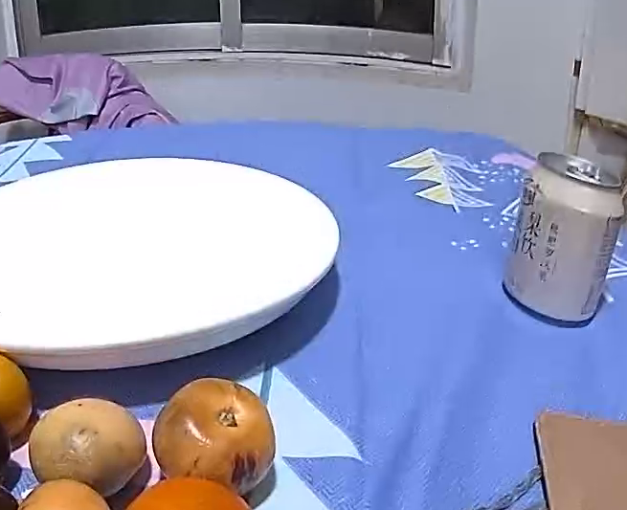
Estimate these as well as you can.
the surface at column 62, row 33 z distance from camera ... 1430 millimetres
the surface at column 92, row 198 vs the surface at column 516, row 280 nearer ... the surface at column 516, row 280
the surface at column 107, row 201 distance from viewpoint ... 415 millimetres
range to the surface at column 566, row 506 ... 204 millimetres
